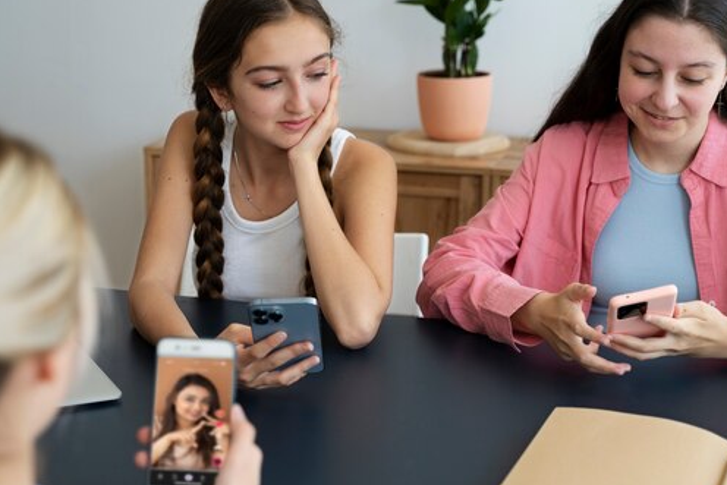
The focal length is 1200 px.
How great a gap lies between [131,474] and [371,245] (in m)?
0.73

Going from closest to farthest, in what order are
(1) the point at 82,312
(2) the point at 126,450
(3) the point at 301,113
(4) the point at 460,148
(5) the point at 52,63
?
(1) the point at 82,312, (2) the point at 126,450, (3) the point at 301,113, (4) the point at 460,148, (5) the point at 52,63

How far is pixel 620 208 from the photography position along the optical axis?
2171 mm

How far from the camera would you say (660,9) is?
2.00 metres

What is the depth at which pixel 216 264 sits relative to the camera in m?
2.20

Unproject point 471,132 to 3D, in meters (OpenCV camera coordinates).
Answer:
(0.30, -0.31, 3.37)

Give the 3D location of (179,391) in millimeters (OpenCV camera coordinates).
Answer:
(-192, 156, 1255)

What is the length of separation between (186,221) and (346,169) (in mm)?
305

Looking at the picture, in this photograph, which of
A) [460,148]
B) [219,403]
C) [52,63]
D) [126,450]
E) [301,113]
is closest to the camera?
[219,403]

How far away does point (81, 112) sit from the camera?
156 inches

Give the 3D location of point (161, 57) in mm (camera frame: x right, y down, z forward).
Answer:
(-644, -590, 3846)

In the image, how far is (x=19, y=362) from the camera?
87 centimetres

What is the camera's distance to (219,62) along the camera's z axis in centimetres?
210

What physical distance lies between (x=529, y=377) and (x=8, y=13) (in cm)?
282

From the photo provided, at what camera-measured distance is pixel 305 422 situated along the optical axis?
157 cm

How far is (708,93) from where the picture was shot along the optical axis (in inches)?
78.8

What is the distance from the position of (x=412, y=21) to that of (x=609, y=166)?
1.52m

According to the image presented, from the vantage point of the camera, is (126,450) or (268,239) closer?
(126,450)

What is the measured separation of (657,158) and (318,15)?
0.66m

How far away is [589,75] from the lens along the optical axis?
2.18m

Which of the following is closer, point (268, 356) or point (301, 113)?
point (268, 356)

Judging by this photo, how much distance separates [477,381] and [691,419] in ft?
1.00

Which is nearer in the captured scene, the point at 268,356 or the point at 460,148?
the point at 268,356
